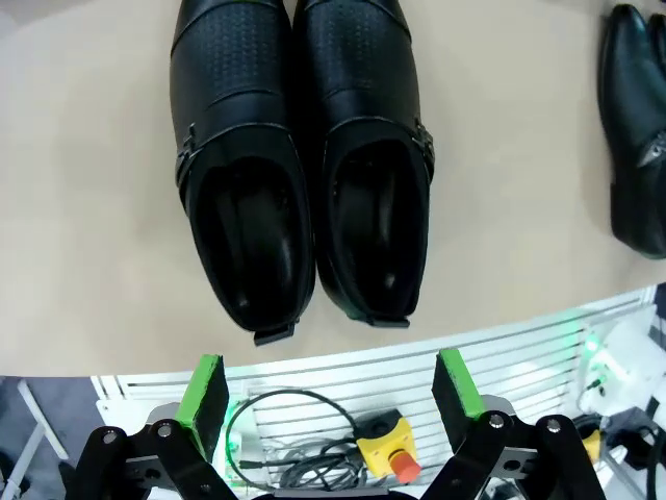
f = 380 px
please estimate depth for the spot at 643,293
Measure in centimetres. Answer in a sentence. Along the camera's viewing axis, the spot at 643,293 is 59.0 cm out.
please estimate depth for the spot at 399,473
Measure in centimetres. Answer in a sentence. Along the camera's viewing axis, the spot at 399,473 is 46.0 cm out.
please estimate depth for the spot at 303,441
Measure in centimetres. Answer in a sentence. Along the camera's viewing axis, the spot at 303,441 is 53.7 cm out.
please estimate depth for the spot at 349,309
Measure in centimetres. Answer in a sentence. Along the camera's viewing axis, the spot at 349,309 is 22.9 cm out.
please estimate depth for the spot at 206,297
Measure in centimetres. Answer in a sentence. Along the camera's viewing axis, the spot at 206,297 is 29.8 cm out.
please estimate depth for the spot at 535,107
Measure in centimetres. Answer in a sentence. Along the camera's viewing axis, the spot at 535,107 is 29.1 cm out.
